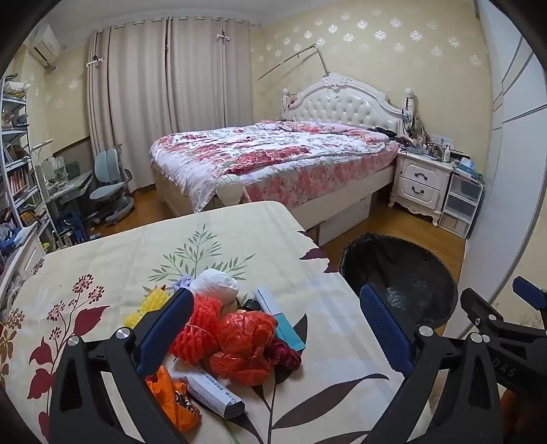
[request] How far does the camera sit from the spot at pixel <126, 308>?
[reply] 23.1cm.
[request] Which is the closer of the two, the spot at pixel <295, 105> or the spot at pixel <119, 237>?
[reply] The spot at pixel <119, 237>.
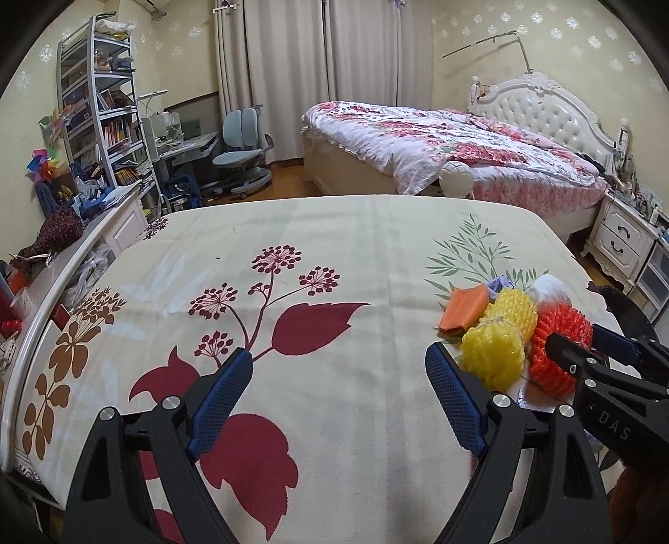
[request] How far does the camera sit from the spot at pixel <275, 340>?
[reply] 20.2cm.
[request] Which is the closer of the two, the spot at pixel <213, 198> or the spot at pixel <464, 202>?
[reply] The spot at pixel <464, 202>.
